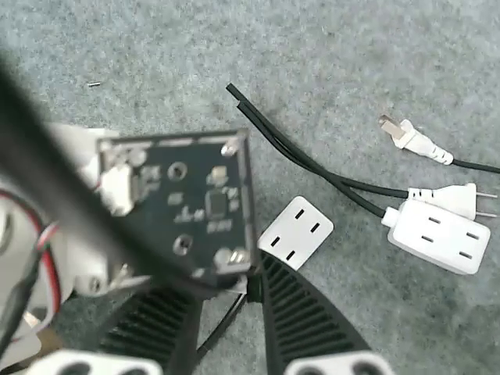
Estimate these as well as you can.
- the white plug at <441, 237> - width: 1.2 inches
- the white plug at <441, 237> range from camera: 8.2 inches
